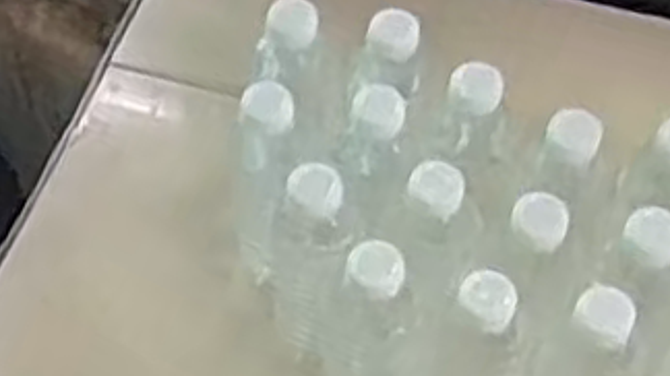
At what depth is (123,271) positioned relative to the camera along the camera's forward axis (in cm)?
81.6

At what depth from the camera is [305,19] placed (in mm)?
719

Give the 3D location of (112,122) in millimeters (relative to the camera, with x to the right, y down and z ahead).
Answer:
(-159, -47, 897)

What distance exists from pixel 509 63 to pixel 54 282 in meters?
0.353

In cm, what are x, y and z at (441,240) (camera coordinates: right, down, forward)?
(5.8, 2.9, 68.8)

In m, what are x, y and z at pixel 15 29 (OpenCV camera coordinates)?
(-0.287, -0.142, 1.127)

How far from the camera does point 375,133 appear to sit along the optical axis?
0.681 m

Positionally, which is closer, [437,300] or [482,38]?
[437,300]

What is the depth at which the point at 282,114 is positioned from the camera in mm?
677

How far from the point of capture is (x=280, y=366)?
78.0 cm

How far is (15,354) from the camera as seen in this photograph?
31.14 inches

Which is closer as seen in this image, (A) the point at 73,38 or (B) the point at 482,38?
(B) the point at 482,38

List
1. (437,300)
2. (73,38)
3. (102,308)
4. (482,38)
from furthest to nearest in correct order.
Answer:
(73,38), (482,38), (102,308), (437,300)

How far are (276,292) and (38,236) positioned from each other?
0.569 feet

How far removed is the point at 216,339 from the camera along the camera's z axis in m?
0.785

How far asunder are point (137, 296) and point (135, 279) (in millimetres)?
12

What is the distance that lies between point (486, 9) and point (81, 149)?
0.302m

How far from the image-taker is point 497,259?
687 mm

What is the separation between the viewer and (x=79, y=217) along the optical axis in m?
0.845

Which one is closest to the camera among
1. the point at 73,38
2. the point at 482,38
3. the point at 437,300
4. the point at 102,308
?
the point at 437,300

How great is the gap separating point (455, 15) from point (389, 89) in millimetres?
226

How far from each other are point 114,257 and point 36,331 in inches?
2.76
